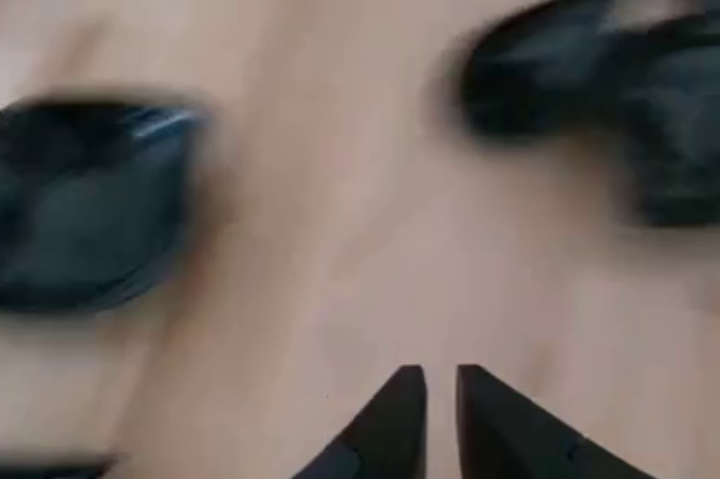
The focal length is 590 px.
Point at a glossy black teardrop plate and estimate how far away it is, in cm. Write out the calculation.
Location: (57, 225)
Edge pixels: (48, 311), (69, 97)
Size in the image = √((69 - 48)² + (311 - 97)²) = 215 px
Real size ≈ 7.8 cm
Depth = focal length × real size / size in the image = 590 × 7.8 / 215 = 21.4 cm
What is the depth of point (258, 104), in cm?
24.0
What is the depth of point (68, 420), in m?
0.20
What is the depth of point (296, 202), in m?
0.23
